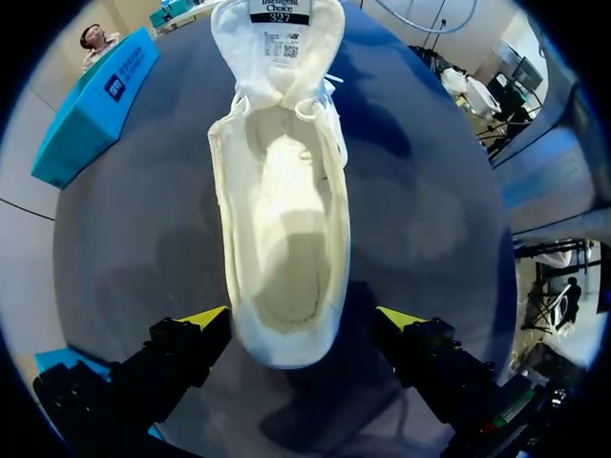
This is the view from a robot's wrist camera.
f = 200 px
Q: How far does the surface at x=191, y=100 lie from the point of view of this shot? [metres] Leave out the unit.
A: 0.234
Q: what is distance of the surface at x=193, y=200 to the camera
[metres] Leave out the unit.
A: 0.204
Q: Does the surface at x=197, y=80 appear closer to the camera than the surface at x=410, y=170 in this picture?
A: nope
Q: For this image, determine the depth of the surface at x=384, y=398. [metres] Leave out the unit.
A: 0.164
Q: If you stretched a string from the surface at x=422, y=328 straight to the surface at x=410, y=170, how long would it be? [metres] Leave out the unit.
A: 0.200
